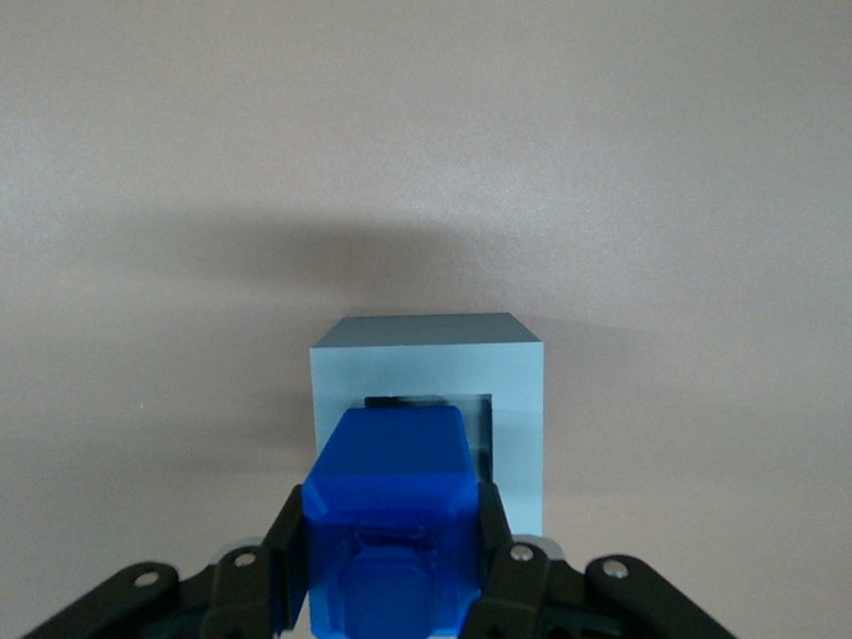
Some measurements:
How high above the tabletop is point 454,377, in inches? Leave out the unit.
3

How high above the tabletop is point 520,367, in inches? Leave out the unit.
3

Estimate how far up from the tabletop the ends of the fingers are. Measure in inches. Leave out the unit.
5

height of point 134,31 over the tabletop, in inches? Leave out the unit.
0

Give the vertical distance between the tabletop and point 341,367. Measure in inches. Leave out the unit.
3

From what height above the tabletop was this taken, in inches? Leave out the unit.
11

